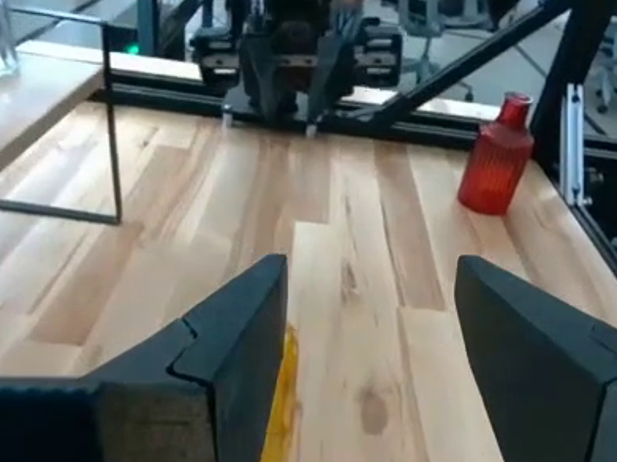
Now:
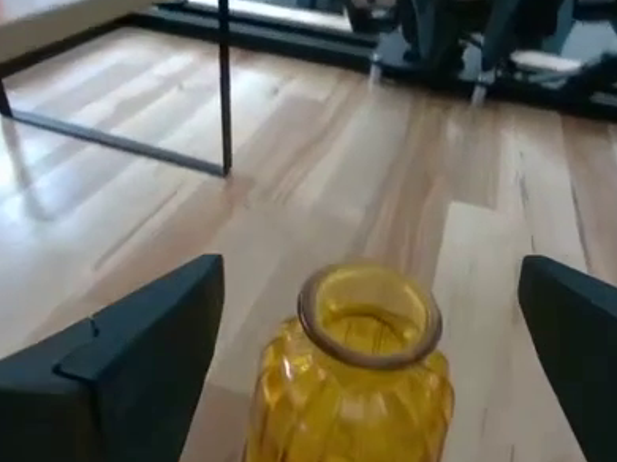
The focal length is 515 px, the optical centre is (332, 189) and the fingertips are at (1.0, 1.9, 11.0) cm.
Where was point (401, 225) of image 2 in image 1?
[260, 245]
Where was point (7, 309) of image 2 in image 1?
out of view
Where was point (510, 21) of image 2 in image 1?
[324, 87]
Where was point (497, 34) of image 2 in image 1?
[317, 93]
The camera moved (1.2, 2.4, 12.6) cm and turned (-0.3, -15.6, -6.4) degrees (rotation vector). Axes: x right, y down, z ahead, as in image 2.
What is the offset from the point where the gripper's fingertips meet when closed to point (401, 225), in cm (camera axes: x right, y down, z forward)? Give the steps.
In image 1: (260, 245)
Lens distortion: small
Corrected for the turn = (260, 245) rotated by (0.3, 15.6, 6.4) degrees = (395, 242)
Disparity in y = 242 - 225 = 17 px
Pixels from centre = 242 - 189 = 53 px
Depth = (focal length · move down - pixels from centre · move ahead) / disparity = (515 · 2.4 - 53 · 12.6) / 17 = (1236 - 667.8) / 17 = 568.2 / 17 = 33.4 cm
Right of the camera = (x - centre x) · depth / focal length = (401 - 332) · 33.4 / 515 = 4.5 cm
Down from the camera = (y - centre y) · depth / focal length = (225 - 189) · 33.4 / 515 = 2.3 cm
From the fingertips = (right, down, depth) - fingertips = (4.5, 2.3, 33.4) - (1.0, 1.9, 11.0) = (3.5, 0.4, 22.4) cm
Would closing now pinch that exact spot? no
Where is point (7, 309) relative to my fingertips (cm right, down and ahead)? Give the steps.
In image 1: out of view, so can't triangulate
Depth ≈ 25.1 cm
Right of the camera ≈ -16.1 cm
Down from the camera ≈ 5.9 cm
From the fingertips = (right, down, depth) - fingertips = (-16.1, 5.9, 25.1) - (1.0, 1.9, 11.0) = (-17.1, 4.0, 14.1) cm
Would closing now pinch that exact spot? no
